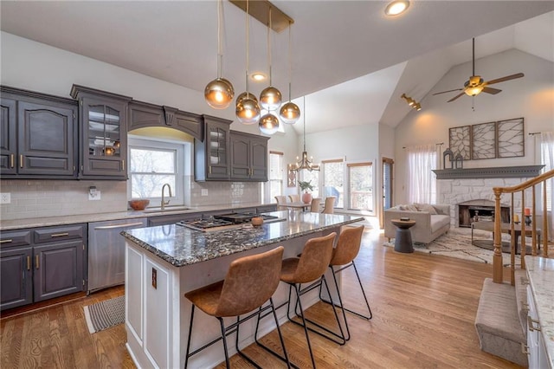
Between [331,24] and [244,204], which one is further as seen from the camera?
[244,204]

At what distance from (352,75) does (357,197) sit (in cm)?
471

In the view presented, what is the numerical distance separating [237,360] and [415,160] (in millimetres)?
7679

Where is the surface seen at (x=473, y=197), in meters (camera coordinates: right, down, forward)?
(5.33, 0.36, 6.66)

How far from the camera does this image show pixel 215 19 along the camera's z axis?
2.45 metres

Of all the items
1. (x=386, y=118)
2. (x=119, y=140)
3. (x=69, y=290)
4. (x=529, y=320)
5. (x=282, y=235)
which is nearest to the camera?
(x=529, y=320)

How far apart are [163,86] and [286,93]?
2.12m

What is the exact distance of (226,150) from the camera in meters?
4.46

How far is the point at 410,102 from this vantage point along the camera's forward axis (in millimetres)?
6371

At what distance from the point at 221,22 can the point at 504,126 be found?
24.5 feet

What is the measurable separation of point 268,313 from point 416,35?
127 inches

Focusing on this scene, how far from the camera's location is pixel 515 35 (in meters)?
5.63

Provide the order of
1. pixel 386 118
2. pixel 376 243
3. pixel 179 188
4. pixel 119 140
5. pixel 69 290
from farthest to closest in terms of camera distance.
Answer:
pixel 386 118 > pixel 376 243 > pixel 179 188 > pixel 119 140 > pixel 69 290

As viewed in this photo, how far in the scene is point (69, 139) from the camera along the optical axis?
2.86m

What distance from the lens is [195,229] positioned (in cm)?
201

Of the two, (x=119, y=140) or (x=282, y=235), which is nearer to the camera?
(x=282, y=235)

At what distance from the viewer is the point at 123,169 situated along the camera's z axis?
325cm

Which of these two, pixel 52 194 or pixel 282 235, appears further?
pixel 52 194

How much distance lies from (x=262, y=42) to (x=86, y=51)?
222 cm

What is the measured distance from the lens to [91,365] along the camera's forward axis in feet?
5.81

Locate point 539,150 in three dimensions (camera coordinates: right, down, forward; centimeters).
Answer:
(623, -81, 584)

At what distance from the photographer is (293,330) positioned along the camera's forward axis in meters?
2.20

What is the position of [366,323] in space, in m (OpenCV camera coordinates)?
(0.84, 1.30, 2.31)
